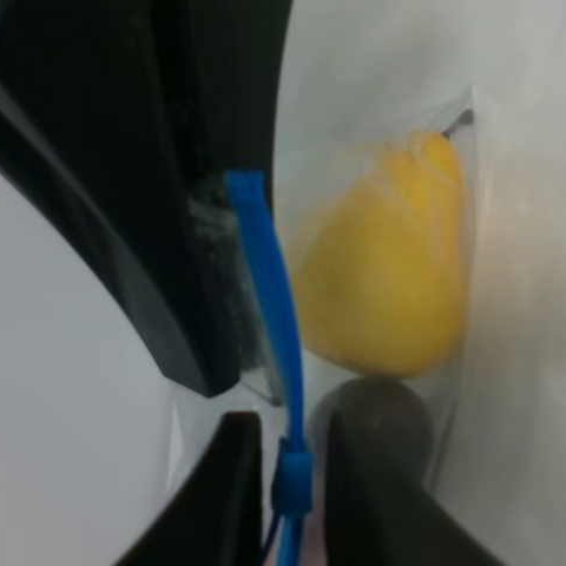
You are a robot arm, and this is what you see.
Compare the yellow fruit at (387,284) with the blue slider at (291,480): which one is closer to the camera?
the blue slider
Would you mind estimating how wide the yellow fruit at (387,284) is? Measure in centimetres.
approx. 5.0 centimetres
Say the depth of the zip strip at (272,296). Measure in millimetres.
approx. 112 millimetres
